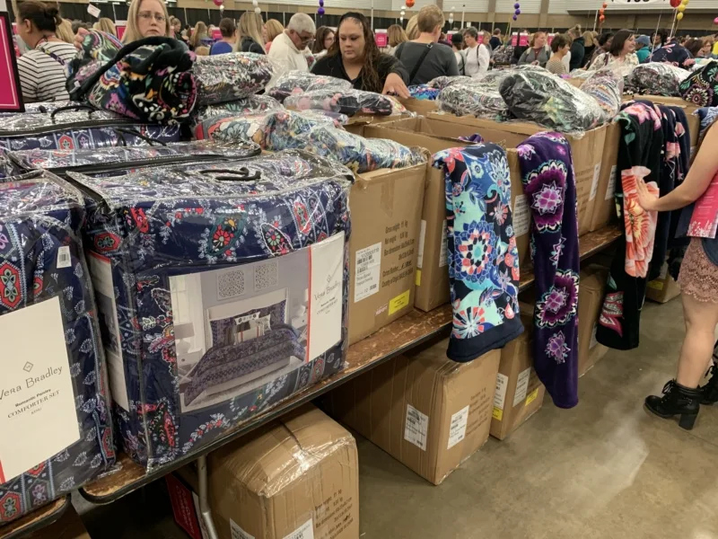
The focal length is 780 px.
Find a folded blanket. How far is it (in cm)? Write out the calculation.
Location: (143, 82)
Edge pixels: (68, 87), (194, 77)
Apparent span = sqrt((194 - 68)**2 + (87 - 77)**2) = 126 px
True span ~ 35.6 cm
Depth = focal length * true span / apparent span = 780 * 35.6 / 126 = 220.4 cm
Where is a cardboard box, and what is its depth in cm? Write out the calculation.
Location: (438, 205)
Edge pixels: (443, 122), (447, 300)
Apparent span = sqrt((447 - 443)**2 + (300 - 122)**2) = 178 px
True span ~ 51.9 cm
Depth = focal length * true span / apparent span = 780 * 51.9 / 178 = 227.4 cm
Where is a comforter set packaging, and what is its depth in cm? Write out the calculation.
Location: (217, 291)
Edge pixels: (134, 458), (287, 151)
Apparent span = sqrt((287 - 134)**2 + (458 - 151)**2) = 343 px
True span ~ 70.2 cm
Depth = focal length * true span / apparent span = 780 * 70.2 / 343 = 159.6 cm
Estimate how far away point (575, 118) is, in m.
2.51
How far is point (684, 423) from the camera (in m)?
2.87
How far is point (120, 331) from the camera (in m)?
1.52
